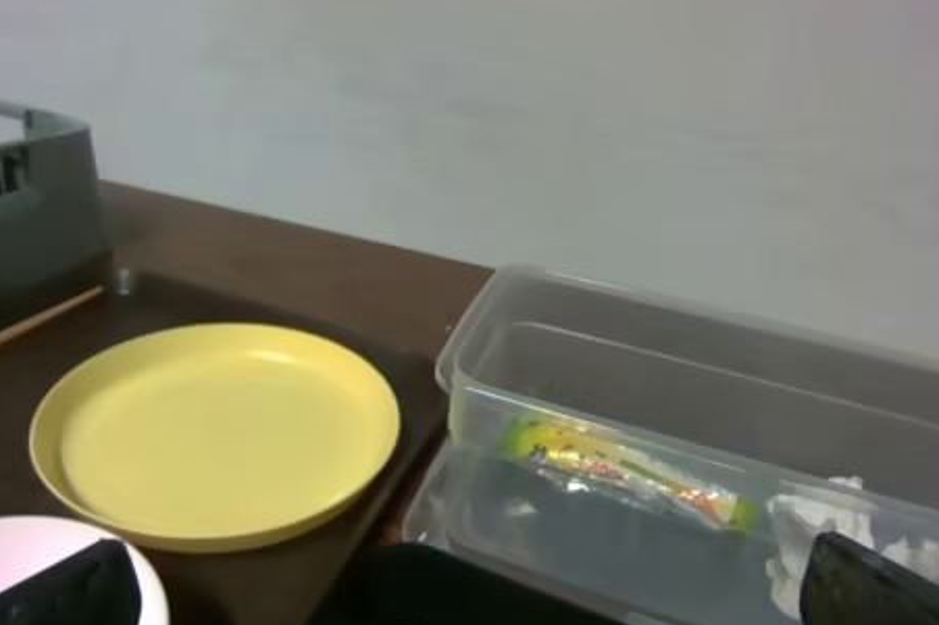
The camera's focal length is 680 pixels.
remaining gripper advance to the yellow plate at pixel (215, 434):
25cm
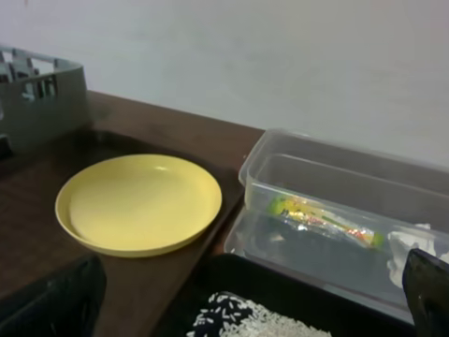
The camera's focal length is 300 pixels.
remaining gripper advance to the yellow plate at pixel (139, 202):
25cm
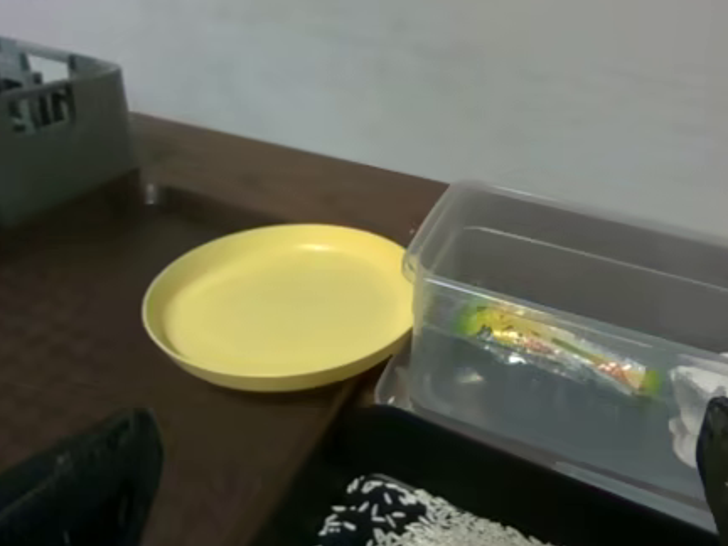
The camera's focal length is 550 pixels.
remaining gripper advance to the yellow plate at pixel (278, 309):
26cm
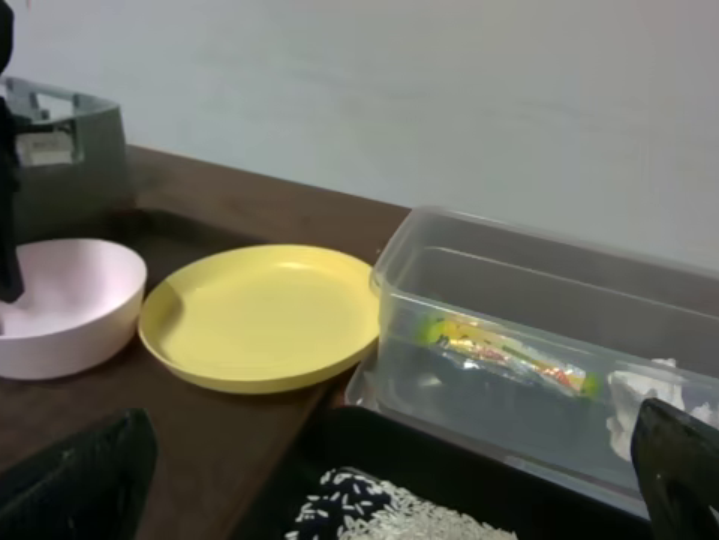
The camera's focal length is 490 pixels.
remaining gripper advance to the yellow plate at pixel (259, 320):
26cm
